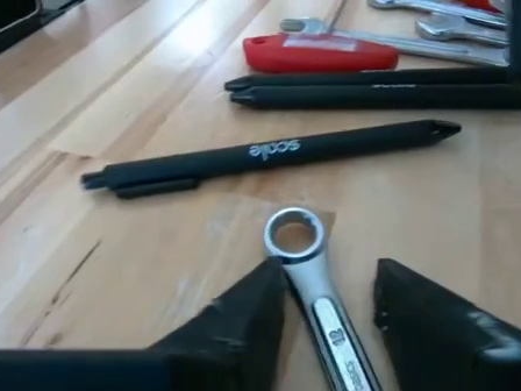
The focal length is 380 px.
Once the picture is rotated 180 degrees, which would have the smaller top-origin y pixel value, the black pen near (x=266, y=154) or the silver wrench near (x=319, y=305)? the silver wrench
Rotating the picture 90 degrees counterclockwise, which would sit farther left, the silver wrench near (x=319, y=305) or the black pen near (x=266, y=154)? the black pen
